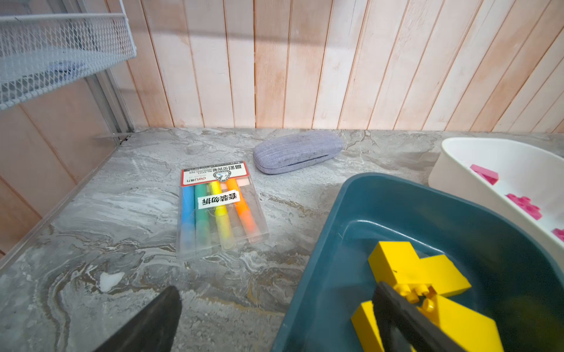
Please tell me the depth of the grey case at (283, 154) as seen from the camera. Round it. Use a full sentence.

The camera sees the grey case at (283, 154) at a depth of 30 cm.

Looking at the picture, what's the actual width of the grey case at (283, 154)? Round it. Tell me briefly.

The width of the grey case at (283, 154) is 6 cm.

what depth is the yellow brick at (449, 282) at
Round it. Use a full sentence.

The camera sees the yellow brick at (449, 282) at a depth of 18 cm.

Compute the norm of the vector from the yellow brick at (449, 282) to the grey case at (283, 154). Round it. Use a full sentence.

Measured in 3D, the distance from the yellow brick at (449, 282) to the grey case at (283, 154) is 23 cm.

